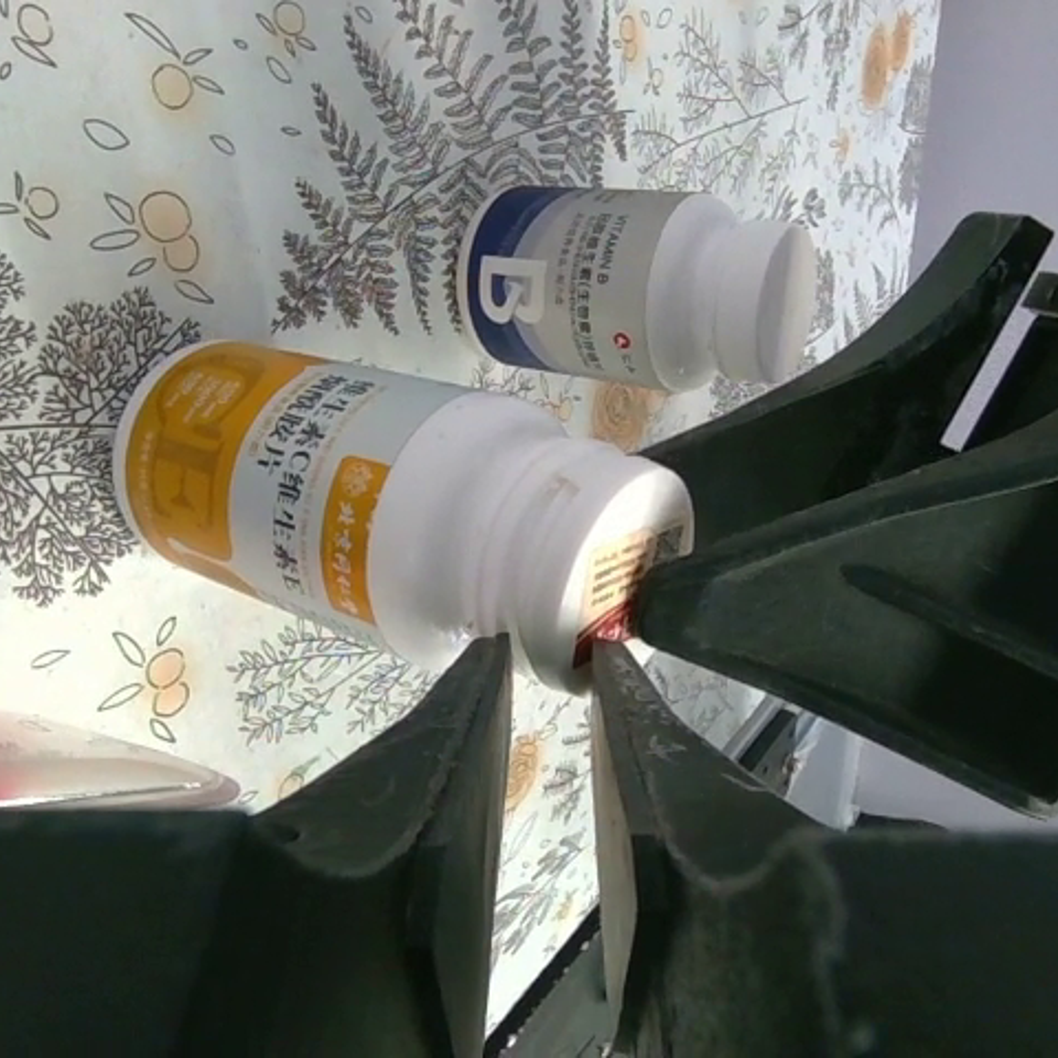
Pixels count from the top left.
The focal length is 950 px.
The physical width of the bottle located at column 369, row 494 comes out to 4.5 centimeters.
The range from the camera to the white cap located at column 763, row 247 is 22.1 centimeters.
